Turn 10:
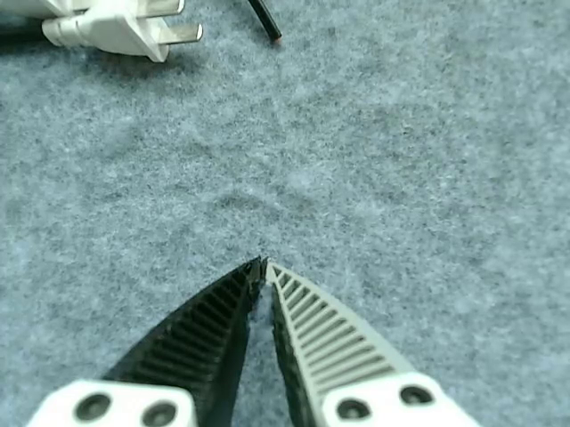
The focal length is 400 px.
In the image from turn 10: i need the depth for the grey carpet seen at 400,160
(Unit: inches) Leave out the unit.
5.6
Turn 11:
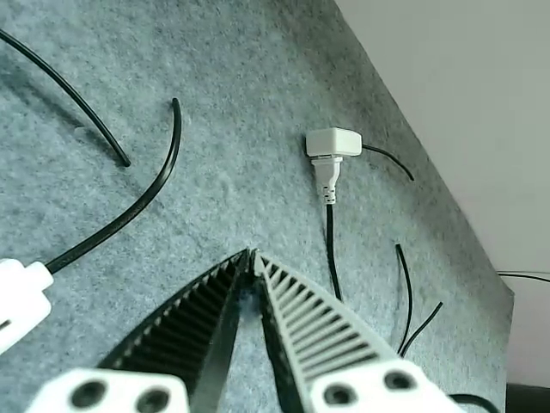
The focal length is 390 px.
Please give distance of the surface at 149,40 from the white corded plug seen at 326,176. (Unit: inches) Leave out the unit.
6.4
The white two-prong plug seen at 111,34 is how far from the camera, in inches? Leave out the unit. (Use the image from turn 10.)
5.1
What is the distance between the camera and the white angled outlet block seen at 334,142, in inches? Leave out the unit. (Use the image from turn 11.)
12.0
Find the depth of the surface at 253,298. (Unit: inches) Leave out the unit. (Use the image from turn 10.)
5.0
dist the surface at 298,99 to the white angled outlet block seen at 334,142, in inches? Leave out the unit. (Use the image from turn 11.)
2.1
